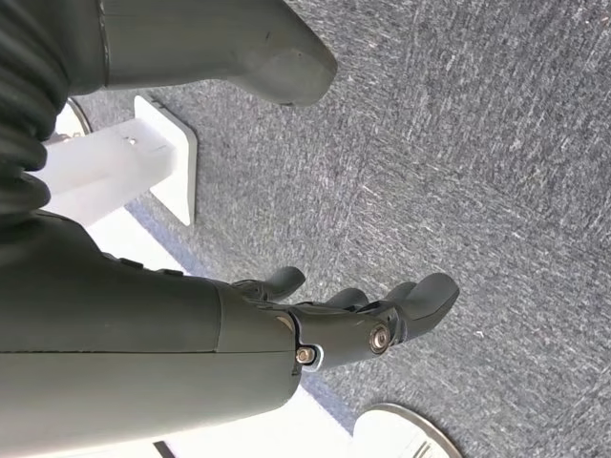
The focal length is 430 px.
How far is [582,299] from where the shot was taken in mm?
577

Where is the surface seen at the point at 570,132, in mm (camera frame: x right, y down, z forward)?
(337, -124, 514)

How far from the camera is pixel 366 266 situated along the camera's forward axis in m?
0.92

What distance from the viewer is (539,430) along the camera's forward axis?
2.379ft

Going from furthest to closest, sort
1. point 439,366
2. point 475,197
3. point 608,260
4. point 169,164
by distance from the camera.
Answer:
point 169,164
point 439,366
point 475,197
point 608,260

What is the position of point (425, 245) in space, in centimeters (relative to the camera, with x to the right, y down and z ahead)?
(22.0, 3.0, 76.7)

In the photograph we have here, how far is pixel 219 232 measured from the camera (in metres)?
1.34

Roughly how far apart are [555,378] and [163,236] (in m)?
1.41

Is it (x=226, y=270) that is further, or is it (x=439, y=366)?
(x=226, y=270)

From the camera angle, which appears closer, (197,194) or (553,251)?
(553,251)

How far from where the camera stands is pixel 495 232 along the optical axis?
0.65 meters

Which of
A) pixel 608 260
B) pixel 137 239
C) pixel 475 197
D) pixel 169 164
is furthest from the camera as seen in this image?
pixel 137 239

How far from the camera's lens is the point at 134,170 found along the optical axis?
1.15m

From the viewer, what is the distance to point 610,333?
567 mm

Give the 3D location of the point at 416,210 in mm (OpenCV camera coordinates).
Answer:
(200, -34, 753)

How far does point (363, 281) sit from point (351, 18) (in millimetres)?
527

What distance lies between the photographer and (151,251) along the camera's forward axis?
1.73 metres

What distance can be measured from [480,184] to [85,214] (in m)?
0.92

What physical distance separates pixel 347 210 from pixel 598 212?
46.8 cm

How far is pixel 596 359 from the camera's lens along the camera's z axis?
59.8cm

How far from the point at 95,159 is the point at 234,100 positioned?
39.2cm

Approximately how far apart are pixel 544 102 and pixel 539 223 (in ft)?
0.56

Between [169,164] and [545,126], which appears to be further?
[169,164]
